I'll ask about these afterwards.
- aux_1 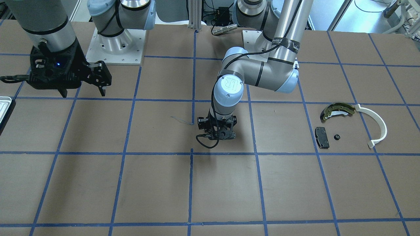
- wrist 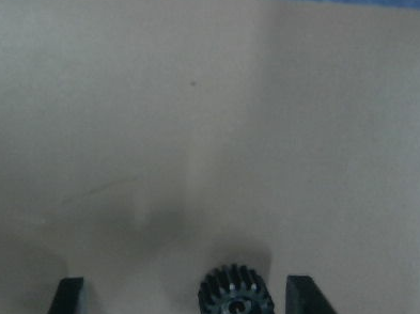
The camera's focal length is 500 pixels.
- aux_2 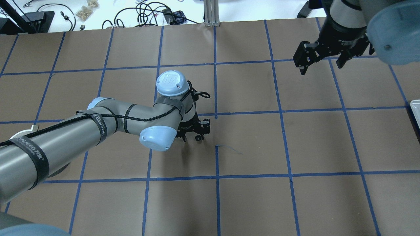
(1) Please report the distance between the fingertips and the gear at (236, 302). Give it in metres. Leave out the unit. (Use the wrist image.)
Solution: 0.018
